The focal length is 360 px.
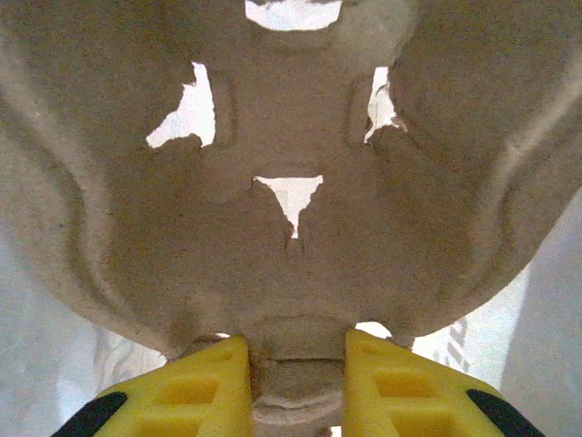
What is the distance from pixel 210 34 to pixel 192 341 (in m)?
0.08

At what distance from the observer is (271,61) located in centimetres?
10.0

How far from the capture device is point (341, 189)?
11.7cm

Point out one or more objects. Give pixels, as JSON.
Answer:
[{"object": "carrier", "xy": [292, 182]}]

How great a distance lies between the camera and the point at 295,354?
0.09 m

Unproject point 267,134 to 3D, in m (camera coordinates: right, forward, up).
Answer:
(-0.008, 0.110, 0.026)

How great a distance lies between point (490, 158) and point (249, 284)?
0.07m

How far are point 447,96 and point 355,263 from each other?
4.9 centimetres

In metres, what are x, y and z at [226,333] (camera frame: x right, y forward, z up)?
(-0.017, 0.095, -0.031)

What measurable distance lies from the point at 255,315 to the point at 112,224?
0.133ft

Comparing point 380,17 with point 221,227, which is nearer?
point 380,17

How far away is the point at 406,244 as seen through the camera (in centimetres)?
10.1

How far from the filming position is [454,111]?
82 mm

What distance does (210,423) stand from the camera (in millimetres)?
55

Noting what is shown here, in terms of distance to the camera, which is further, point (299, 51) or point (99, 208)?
point (299, 51)

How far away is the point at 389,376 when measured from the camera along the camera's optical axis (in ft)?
0.23

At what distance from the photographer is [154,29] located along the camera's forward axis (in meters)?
0.08
